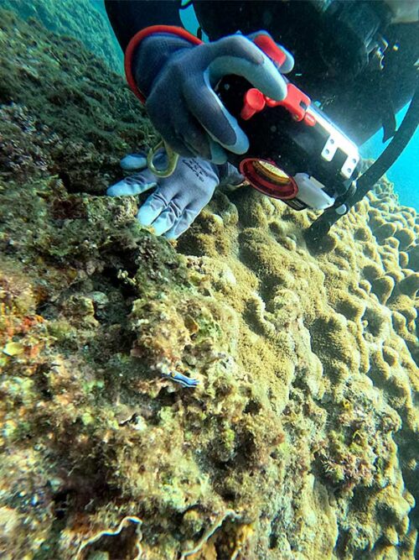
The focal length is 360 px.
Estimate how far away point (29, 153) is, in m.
0.318
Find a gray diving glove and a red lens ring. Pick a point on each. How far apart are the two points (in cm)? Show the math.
Gray diving glove: at (195, 83), depth ≈ 28.6 cm
Red lens ring: at (265, 182), depth ≈ 39.8 cm
Difference in the image plane ≈ 8.7 cm
Depth difference = 39.8 - 28.6 = 11.2 cm
Distance = sqrt(difference in the image plane^2 + depth difference^2) = sqrt(8.7^2 + 11.2^2) = 14.2 cm
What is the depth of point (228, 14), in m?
0.465
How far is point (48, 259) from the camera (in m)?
0.272
